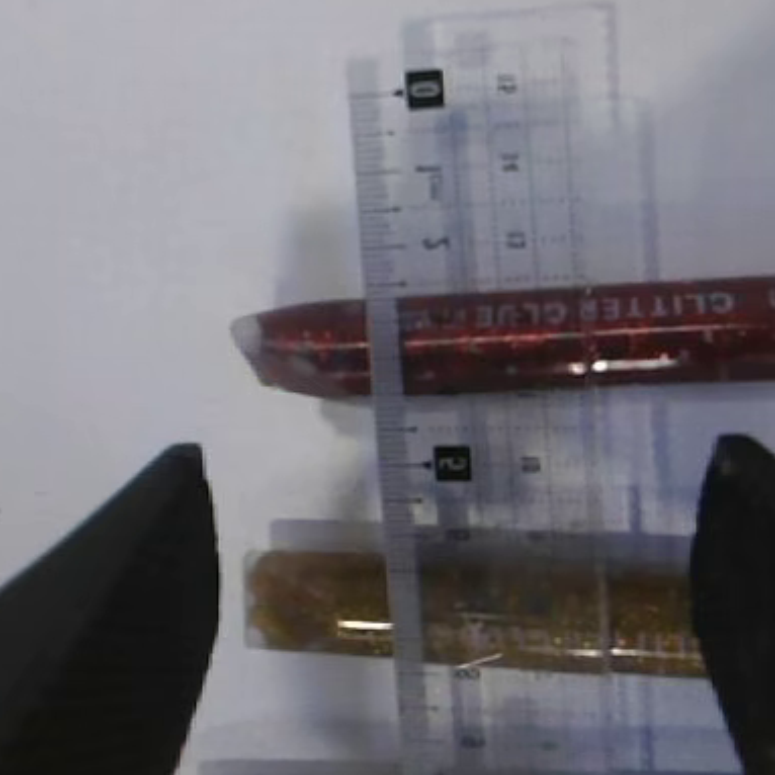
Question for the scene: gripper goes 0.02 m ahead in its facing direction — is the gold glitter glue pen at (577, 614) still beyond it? Nope.
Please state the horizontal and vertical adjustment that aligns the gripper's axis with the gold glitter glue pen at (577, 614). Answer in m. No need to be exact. 0.02 m to the right; 0.03 m down.
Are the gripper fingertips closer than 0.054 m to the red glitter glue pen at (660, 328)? Yep.
